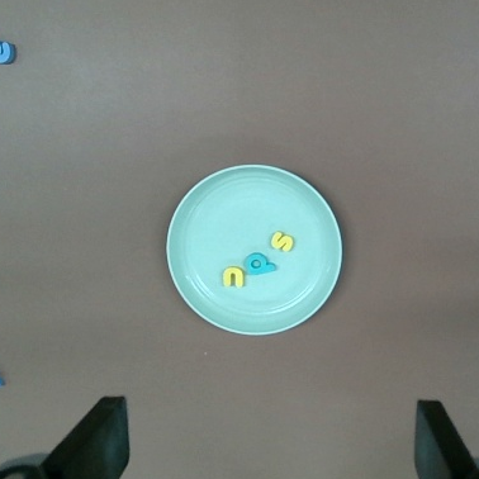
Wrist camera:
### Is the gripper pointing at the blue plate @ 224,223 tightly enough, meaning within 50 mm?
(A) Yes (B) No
(B)

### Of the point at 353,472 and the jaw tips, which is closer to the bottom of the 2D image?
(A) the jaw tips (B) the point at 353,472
(B)

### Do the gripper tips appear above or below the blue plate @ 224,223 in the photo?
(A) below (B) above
(A)

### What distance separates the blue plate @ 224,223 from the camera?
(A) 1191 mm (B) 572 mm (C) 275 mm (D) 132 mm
(B)

